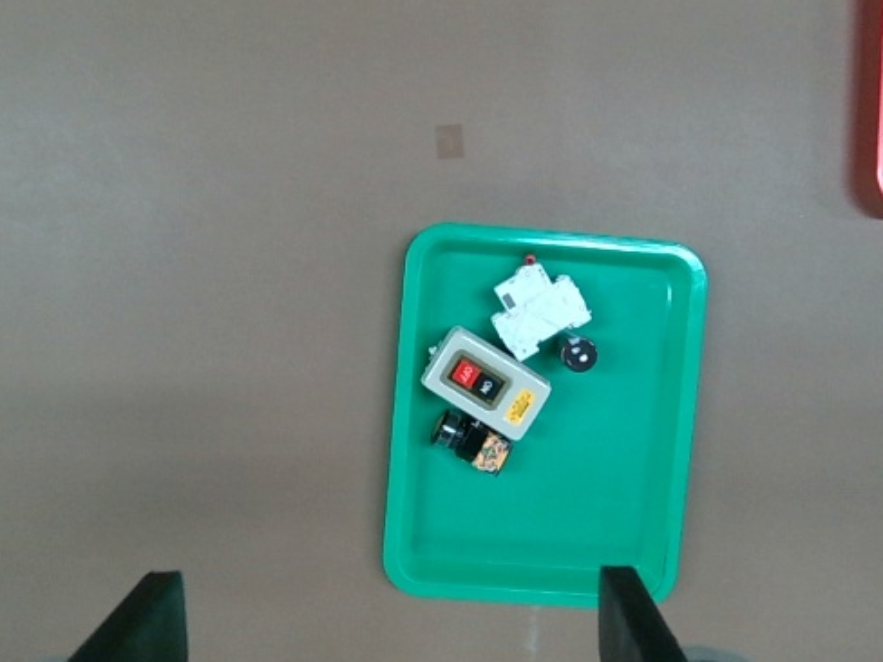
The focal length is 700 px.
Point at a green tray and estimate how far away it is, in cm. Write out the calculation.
Position in the image: (588, 494)
Endpoints: (528, 601), (559, 234)
Size in the image = √((559 - 528)² + (601 - 234)²) = 368 px
Physical size ≈ 32.8 cm
Distance from the camera = focal length · physical size / size in the image = 700 · 32.8 / 368 = 62.4 cm
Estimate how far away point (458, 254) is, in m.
0.621
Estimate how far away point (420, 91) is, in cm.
61.6
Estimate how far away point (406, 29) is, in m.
0.612
